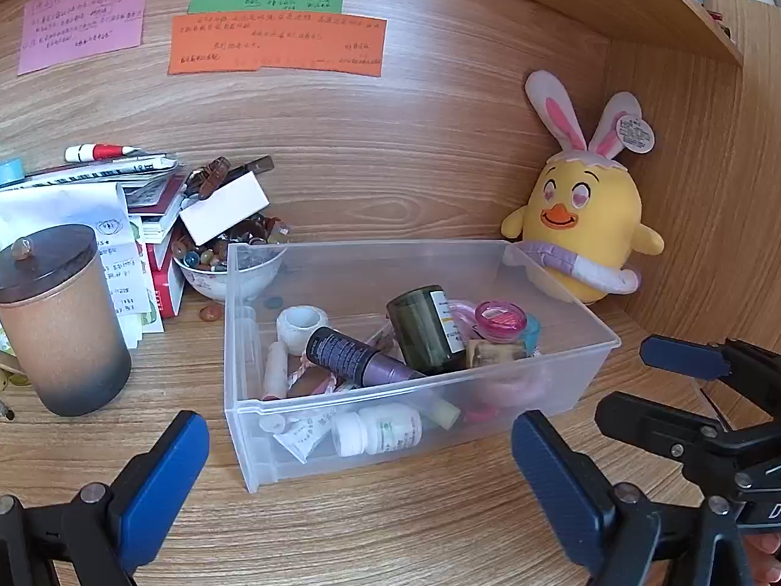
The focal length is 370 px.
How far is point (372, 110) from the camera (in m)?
0.345
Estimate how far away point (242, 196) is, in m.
0.290
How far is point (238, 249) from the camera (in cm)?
27.1
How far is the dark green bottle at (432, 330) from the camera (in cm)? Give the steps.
Real size ≈ 3.8 cm
Endpoints: (398, 343), (453, 324)
Size in the image = sqrt((453 - 398)^2 + (343 - 324)^2) = 58 px
Distance from the camera = focal length * real size / size in the image = 370 * 3.8 / 58 = 24.2 cm
